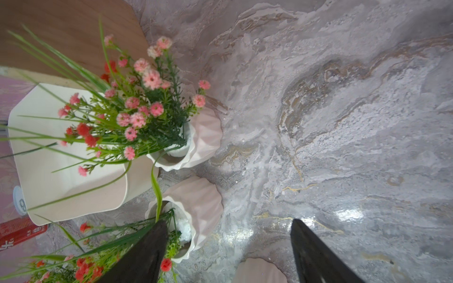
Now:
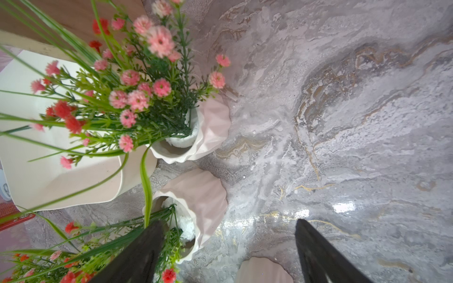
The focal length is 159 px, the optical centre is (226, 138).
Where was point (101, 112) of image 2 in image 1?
[110, 130]
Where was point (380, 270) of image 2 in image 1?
[364, 263]
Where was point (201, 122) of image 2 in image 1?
[193, 133]
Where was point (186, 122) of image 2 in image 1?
[180, 134]
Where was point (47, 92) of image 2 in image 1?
[69, 116]
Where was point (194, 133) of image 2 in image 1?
[188, 144]
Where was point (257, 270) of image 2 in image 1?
[251, 269]
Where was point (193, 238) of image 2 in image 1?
[190, 239]
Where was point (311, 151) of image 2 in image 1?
[293, 155]
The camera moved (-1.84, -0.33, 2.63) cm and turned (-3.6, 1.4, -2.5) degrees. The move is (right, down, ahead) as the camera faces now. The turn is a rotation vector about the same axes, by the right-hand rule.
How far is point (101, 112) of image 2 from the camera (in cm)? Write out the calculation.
Same point in image 1: (110, 130)
Lens distortion: small
With the camera's turn undone = (110, 130) rotated by (3.6, -1.4, 2.5) degrees = (104, 114)
Shift in x = 104 - 101 = 3 px, too small to triangulate
Depth by eye: about 9.8 cm
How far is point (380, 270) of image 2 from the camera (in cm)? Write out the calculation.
Same point in image 1: (364, 263)
Lens distortion: small, but non-square pixels can throw off triangulation
Depth by eye: about 18.7 cm
